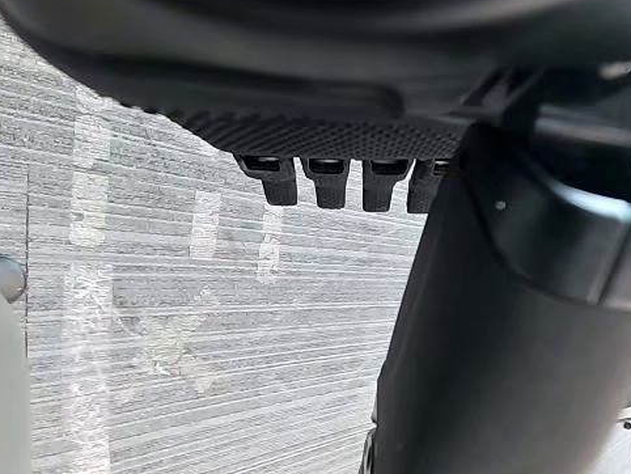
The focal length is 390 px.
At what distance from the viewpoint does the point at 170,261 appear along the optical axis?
0.63 meters

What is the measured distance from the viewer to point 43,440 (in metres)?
0.54

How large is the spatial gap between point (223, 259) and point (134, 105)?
0.64 metres

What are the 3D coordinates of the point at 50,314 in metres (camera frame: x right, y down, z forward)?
(-0.337, 0.102, 0.537)

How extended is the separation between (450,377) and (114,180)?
615 millimetres

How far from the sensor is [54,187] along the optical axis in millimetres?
541

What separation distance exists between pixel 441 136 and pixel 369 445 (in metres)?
0.06

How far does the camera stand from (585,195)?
1.45 inches

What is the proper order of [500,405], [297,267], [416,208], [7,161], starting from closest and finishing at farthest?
1. [500,405]
2. [416,208]
3. [7,161]
4. [297,267]

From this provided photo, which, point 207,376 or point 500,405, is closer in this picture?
point 500,405

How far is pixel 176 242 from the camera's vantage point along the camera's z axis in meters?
0.63

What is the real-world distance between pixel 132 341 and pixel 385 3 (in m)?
0.65

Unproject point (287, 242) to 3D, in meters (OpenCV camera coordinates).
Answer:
(-0.051, 0.012, 0.743)

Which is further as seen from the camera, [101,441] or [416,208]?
[101,441]

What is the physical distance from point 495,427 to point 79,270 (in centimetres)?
61.4

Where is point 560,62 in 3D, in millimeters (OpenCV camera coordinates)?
(26, -18, 40)

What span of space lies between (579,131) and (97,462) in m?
0.71

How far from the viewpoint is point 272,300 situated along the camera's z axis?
73.0 cm

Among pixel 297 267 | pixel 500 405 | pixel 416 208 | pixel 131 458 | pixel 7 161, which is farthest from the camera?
pixel 297 267

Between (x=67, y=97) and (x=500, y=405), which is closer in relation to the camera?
(x=500, y=405)

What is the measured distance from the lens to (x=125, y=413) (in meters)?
0.59

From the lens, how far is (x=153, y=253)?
61.5 centimetres

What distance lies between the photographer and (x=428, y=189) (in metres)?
0.11
